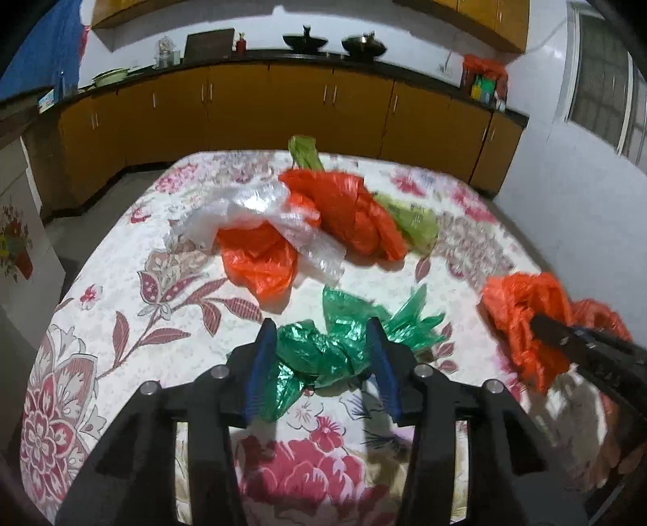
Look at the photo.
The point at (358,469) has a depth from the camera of 9.7 centimetres.
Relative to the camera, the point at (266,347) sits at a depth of 9.5 centimetres.
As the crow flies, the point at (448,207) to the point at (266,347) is 33.4 centimetres.
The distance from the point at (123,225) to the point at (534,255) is 198.9 centimetres.
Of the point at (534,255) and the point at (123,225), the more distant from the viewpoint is the point at (534,255).
